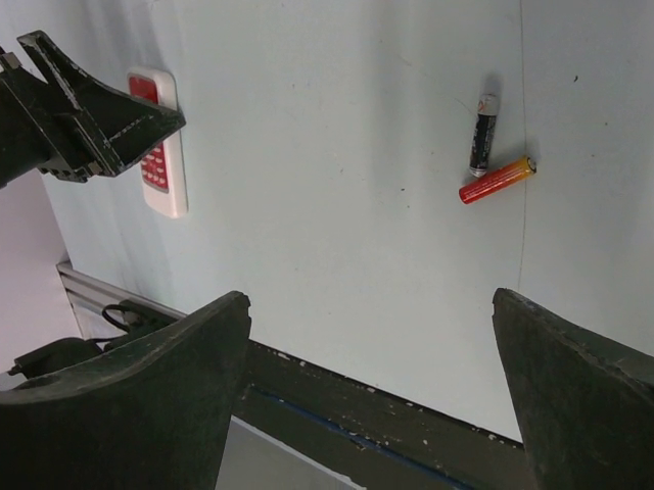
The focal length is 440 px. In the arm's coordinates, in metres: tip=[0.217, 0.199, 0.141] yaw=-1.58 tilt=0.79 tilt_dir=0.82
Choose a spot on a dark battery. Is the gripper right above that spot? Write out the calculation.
Dark battery: pixel (487, 109)
Where the gripper would land: (507, 209)
Offset right in the image ≈ -0.014 m
Offset up in the image ≈ 0.053 m
Image right, in the arm's axes = (cos(yaw), sin(yaw)) = (cos(-1.58), sin(-1.58)) = (-0.009, -1.000)
Image up, in the arm's axes = (-sin(yaw), cos(yaw)) = (1.000, -0.009)
Move = offset right * image right + offset up * image up = -0.014 * (-0.009, -1.000) + 0.053 * (1.000, -0.009) = (0.053, 0.014) m
New position = tip + move = (0.217, 0.199) + (0.053, 0.014) = (0.270, 0.213) m
Distance to move = sqrt(0.053^2 + 0.014^2) = 0.055 m
Lined up (within 0.02 m)? 0.055 >= 0.02, so no
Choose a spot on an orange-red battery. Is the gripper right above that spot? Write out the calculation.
Orange-red battery: pixel (520, 168)
Where the gripper would land: (507, 209)
Offset right in the image ≈ 0.007 m
Offset up in the image ≈ 0.025 m
Image right, in the arm's axes = (cos(yaw), sin(yaw)) = (cos(-1.58), sin(-1.58)) = (-0.009, -1.000)
Image up, in the arm's axes = (-sin(yaw), cos(yaw)) = (1.000, -0.009)
Move = offset right * image right + offset up * image up = 0.007 * (-0.009, -1.000) + 0.025 * (1.000, -0.009) = (0.025, -0.007) m
New position = tip + move = (0.217, 0.199) + (0.025, -0.007) = (0.242, 0.192) m
Distance to move = sqrt(0.025^2 + (-0.007)^2) = 0.026 m
Lined up (within 0.02 m)? 0.026 >= 0.02, so no
